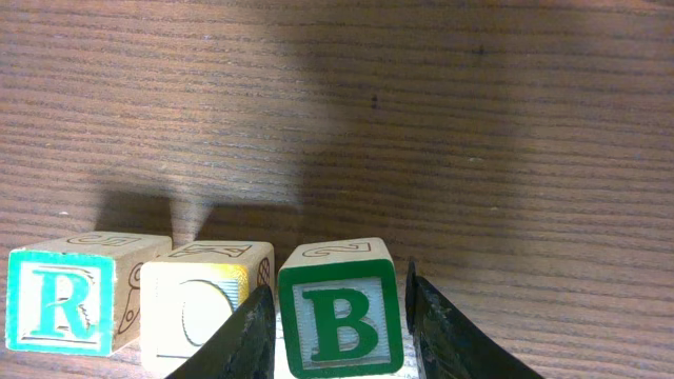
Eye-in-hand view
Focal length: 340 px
If the gripper's fingertips can go 2 cm, is the cube at (200,280) close enough to reach in a straight line?
Nope
To get the block at (338,291) over to the cube at (200,280), would it have to go right or left in the image?
Left
